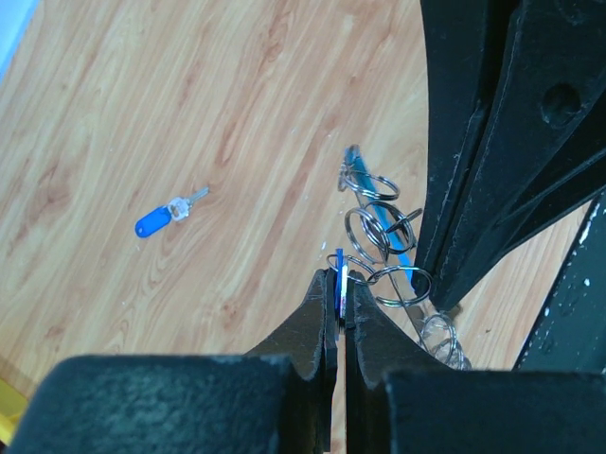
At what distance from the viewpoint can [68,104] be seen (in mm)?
541

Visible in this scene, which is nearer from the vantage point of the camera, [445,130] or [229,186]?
[445,130]

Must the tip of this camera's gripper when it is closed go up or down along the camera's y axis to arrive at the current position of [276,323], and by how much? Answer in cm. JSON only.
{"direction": "down", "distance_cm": 8.2}

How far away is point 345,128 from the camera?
42.8cm

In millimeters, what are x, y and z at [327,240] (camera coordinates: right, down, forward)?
(26, 14, 421)

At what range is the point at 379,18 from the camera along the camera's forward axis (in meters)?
0.429

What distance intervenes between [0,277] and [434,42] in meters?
0.613

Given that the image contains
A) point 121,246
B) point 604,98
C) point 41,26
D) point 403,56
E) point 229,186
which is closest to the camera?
point 604,98

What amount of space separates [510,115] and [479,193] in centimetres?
2.3

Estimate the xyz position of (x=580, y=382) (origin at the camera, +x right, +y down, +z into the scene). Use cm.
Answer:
(2.2, 1.2, 3.0)

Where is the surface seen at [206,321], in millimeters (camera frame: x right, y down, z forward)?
(-102, 102, 452)

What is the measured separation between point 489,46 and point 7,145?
0.639m

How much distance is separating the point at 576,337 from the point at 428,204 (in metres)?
0.317

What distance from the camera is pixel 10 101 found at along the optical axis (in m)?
0.570

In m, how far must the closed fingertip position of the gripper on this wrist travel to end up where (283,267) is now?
0.286

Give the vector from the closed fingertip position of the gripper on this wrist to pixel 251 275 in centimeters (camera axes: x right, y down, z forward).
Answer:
(-6.7, 3.3, 29.3)

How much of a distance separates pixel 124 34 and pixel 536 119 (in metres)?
0.560

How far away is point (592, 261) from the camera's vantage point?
13.46 inches

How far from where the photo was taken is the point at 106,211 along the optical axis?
507 mm

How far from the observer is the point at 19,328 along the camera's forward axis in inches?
20.71

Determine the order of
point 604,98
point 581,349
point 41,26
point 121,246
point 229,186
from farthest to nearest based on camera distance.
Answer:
1. point 41,26
2. point 121,246
3. point 229,186
4. point 581,349
5. point 604,98

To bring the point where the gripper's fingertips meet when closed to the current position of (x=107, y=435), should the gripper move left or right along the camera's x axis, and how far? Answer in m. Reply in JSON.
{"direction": "left", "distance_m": 0.028}

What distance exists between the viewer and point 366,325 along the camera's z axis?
0.091 meters

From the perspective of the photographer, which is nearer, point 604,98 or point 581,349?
point 604,98

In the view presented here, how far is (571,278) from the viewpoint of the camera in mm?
346

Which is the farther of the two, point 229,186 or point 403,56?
point 229,186
